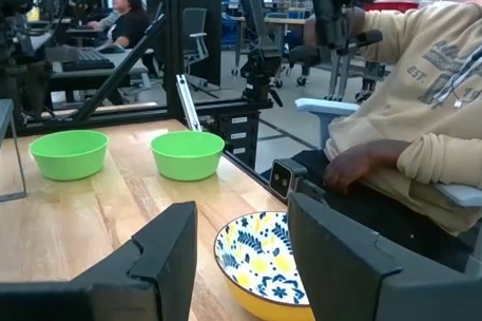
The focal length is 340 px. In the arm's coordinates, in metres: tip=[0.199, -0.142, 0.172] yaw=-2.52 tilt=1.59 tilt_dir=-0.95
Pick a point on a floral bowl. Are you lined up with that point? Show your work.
Floral bowl: at (263, 265)
Spot straight below the gripper: below the image
Error right in the image ≈ 0.049 m
Error up in the image ≈ 0.182 m
Image right, in the arm's axes = (cos(yaw), sin(yaw)) = (cos(-2.52), sin(-2.52)) = (-0.813, -0.582)
Image up, in the arm's axes = (-sin(yaw), cos(yaw)) = (0.582, -0.813)
Move = error right × image right + error up × image up = 0.049 × (-0.813, -0.582) + 0.182 × (0.582, -0.813) = (0.066, -0.176) m
Goal = tip + move = (0.199, -0.142) + (0.066, -0.176) = (0.265, -0.318) m
Distance to move = √(0.066² + (-0.176)²) = 0.188 m
Lined up (within 0.02 m)? 0.188 ≥ 0.02, so no
